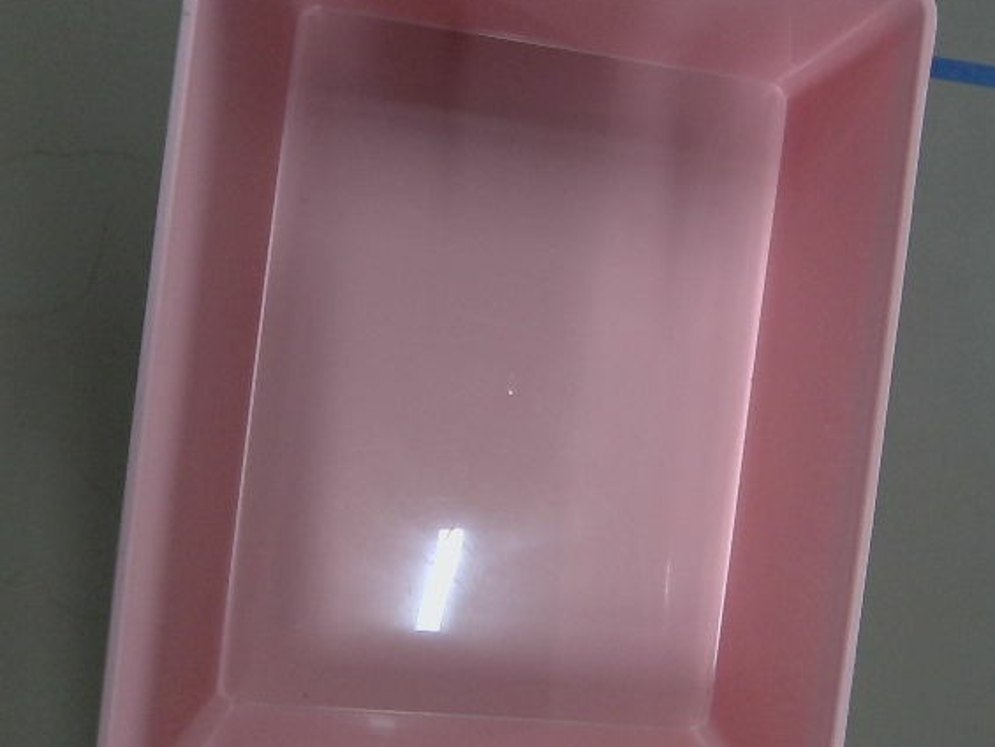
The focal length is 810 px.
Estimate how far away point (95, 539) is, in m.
0.35
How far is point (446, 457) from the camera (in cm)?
36.2
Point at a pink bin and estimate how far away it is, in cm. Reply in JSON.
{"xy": [538, 198], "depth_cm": 36.4}
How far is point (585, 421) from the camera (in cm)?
37.0
